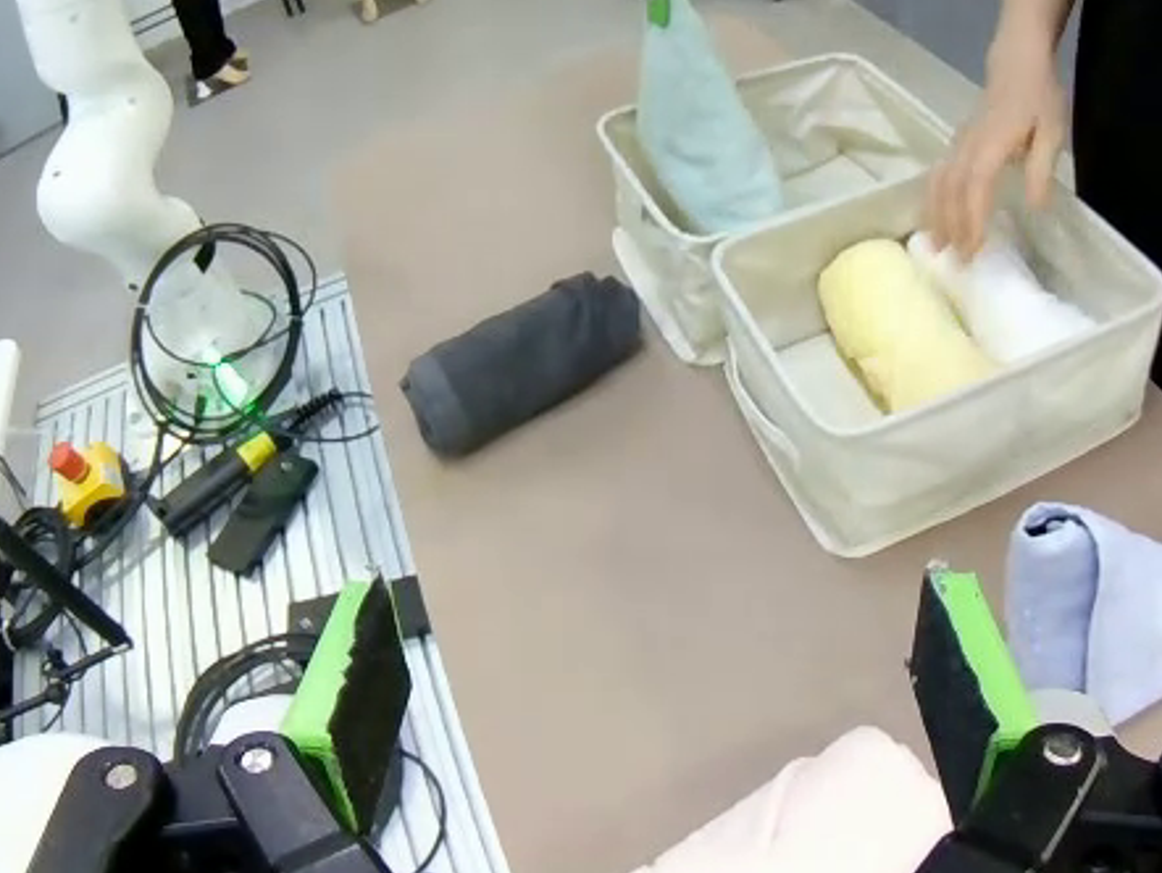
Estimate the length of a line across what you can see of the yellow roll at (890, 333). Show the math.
True span ≈ 8.7 cm
Edge pixels: (852, 364), (939, 295)
Apparent span = √((939 - 852)² + (364 - 295)²) = 111 px
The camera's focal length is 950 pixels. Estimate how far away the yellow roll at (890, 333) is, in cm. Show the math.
Depth = focal length × true span / apparent span = 950 × 8.7 / 111 = 74.5 cm
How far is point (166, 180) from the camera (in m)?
3.00
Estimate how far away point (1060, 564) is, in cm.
44.1
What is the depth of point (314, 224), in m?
2.63
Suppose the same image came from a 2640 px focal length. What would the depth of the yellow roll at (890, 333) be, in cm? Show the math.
Depth = focal length × true span / apparent span = 2640 × 8.7 / 111 = 206.9 cm
